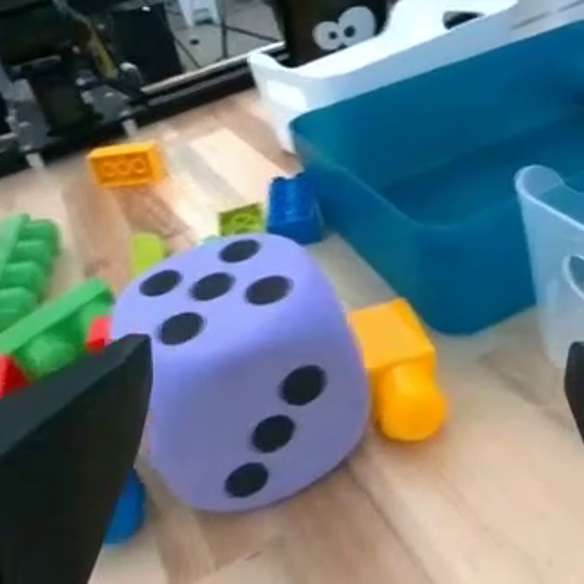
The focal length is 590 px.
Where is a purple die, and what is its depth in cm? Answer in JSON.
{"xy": [244, 368], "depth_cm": 19.1}
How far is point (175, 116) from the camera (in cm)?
68.4
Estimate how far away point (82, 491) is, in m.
0.081
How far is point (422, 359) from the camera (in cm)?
23.8
